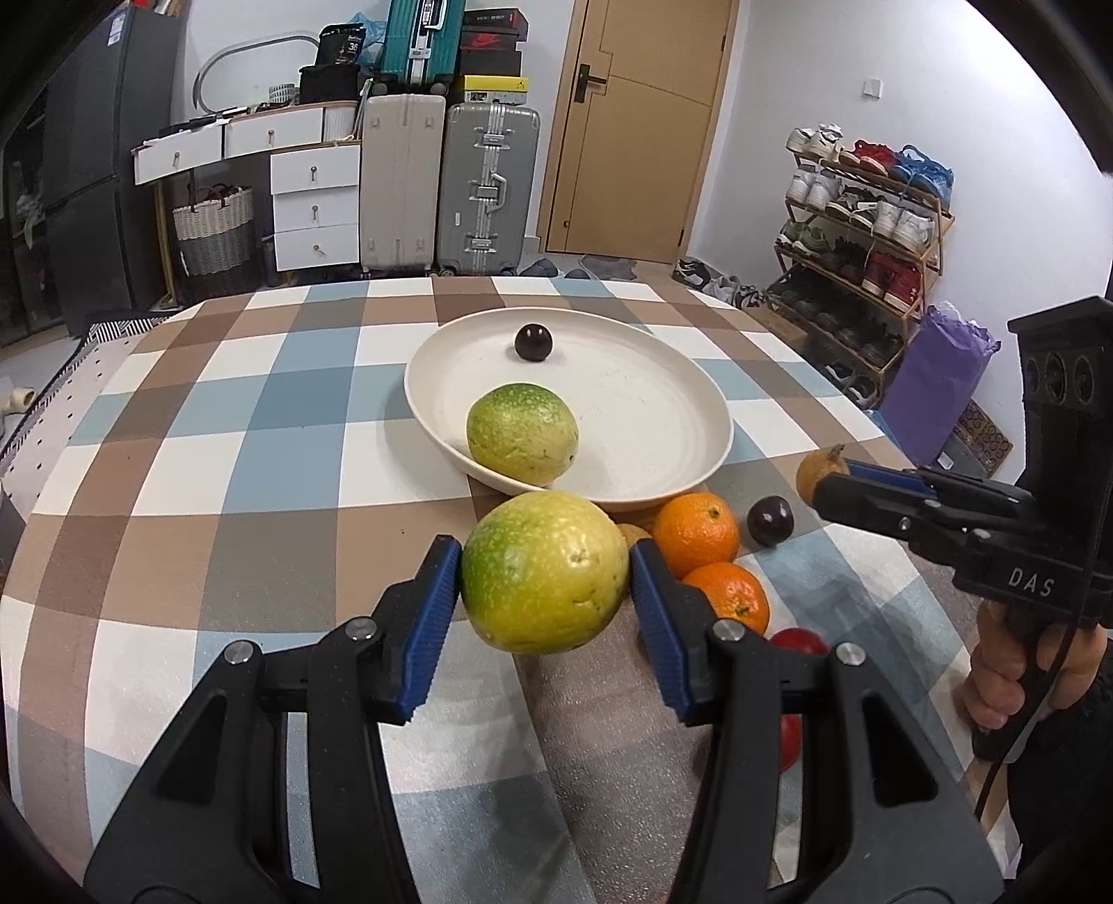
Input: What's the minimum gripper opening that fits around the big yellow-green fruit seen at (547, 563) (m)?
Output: 0.046
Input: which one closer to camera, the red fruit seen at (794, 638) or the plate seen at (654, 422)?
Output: red fruit
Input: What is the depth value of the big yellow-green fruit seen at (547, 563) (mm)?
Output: 107
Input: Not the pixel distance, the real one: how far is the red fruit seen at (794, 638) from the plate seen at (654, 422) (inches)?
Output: 7.3
